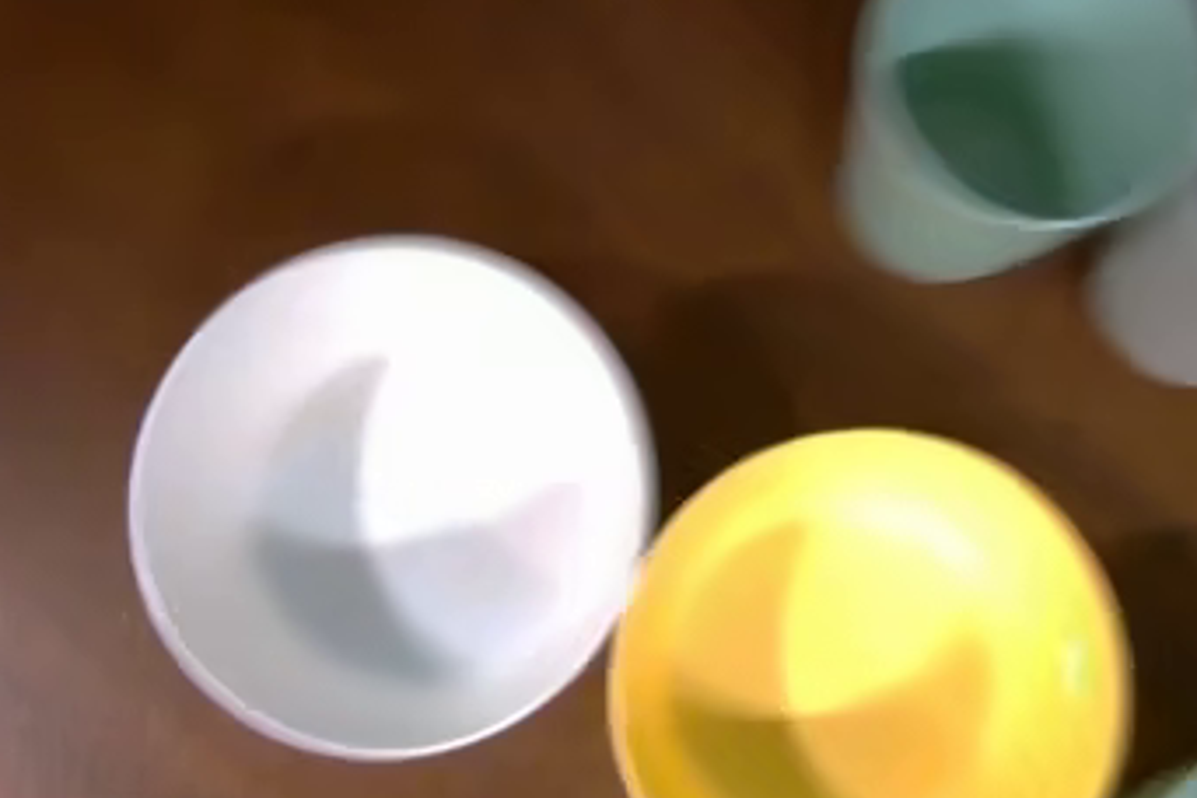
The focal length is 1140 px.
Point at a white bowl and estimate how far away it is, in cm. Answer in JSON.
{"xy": [390, 463], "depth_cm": 30.8}
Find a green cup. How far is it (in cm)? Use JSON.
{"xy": [1044, 40], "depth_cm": 28.9}
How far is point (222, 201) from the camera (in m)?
0.318
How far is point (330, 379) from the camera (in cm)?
30.6
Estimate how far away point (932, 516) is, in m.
0.294
